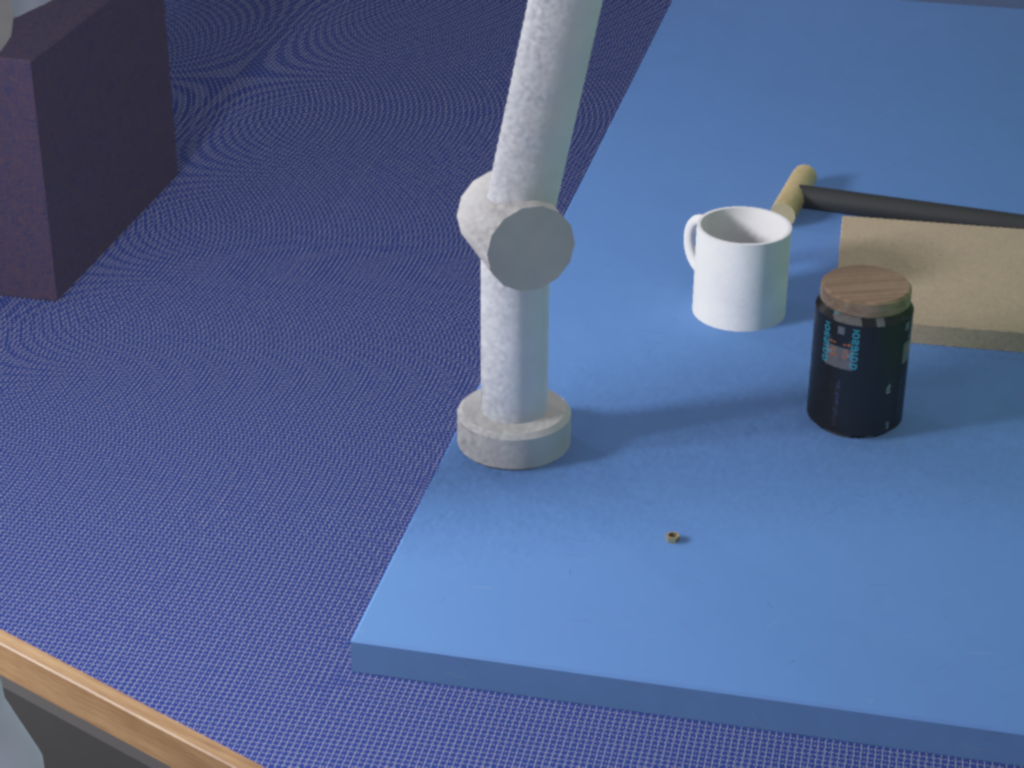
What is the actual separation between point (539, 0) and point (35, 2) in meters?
0.37

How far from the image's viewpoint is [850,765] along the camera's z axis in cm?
248.7

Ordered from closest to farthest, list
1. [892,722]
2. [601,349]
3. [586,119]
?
[892,722] < [601,349] < [586,119]

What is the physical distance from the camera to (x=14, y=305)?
3584 millimetres

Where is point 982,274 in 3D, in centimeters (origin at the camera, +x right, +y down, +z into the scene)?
(45.0, -10.5, 195.2)

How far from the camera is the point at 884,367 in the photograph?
5.514 feet

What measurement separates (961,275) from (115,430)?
1.64 metres

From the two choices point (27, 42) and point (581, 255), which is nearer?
point (581, 255)

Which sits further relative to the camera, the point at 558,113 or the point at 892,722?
the point at 558,113

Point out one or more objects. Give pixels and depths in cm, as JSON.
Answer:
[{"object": "jar", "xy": [860, 351], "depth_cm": 167.2}, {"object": "mug", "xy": [739, 267], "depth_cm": 186.0}]

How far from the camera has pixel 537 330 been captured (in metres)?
1.63

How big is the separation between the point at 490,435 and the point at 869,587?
1.090ft

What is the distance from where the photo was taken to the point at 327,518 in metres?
2.98

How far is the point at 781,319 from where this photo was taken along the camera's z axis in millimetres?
1909

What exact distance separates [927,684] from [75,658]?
5.014 ft

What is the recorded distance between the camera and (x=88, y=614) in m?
2.76

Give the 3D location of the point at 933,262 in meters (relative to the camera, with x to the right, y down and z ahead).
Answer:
(0.408, -0.118, 1.976)

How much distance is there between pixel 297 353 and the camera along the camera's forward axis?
342.9cm
